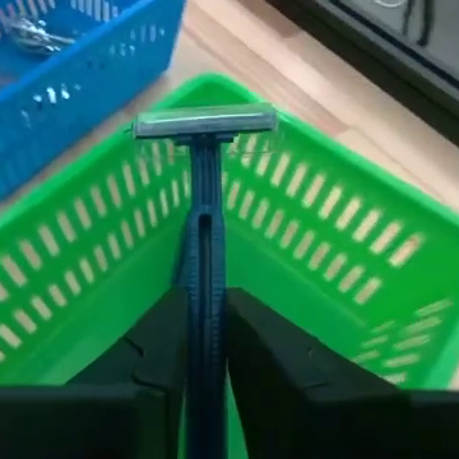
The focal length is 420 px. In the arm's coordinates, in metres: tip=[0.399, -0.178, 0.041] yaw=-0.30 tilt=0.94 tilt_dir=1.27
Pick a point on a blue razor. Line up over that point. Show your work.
Blue razor: at (203, 191)
Going straight down, the gripper lands at: (214, 303)
Error right in the picture ≈ -0.002 m
Error up in the picture ≈ 0.028 m
Picture right, in the arm's axes = (cos(yaw), sin(yaw)) = (cos(-0.30), sin(-0.30)) = (0.955, -0.296)
Picture up, in the arm's axes = (-sin(yaw), cos(yaw)) = (0.296, 0.955)
Move = error right · picture right + error up · picture up = -0.002 · (0.955, -0.296) + 0.028 · (0.296, 0.955) = (0.006, 0.027) m
Goal = tip + move = (0.399, -0.178) + (0.006, 0.027) = (0.405, -0.151) m
Length of the move = √(0.006² + 0.027²) = 0.028 m
Lined up to begin with (within 0.02 m)? 0.028 ≥ 0.02, so no
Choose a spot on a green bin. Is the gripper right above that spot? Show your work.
Green bin: at (369, 242)
Going straight down, the gripper lands at: (214, 303)
Error right in the picture ≈ 0.057 m
Error up in the picture ≈ 0.030 m
Picture right, in the arm's axes = (cos(yaw), sin(yaw)) = (cos(-0.30), sin(-0.30)) = (0.955, -0.296)
Picture up, in the arm's axes = (-sin(yaw), cos(yaw)) = (0.296, 0.955)
Move = error right · picture right + error up · picture up = 0.057 · (0.955, -0.296) + 0.030 · (0.296, 0.955) = (0.063, 0.012) m
Goal = tip + move = (0.399, -0.178) + (0.063, 0.012) = (0.462, -0.166) m
Length of the move = √(0.063² + 0.012²) = 0.064 m
Lined up (within 0.02 m)? 0.064 ≥ 0.02, so no
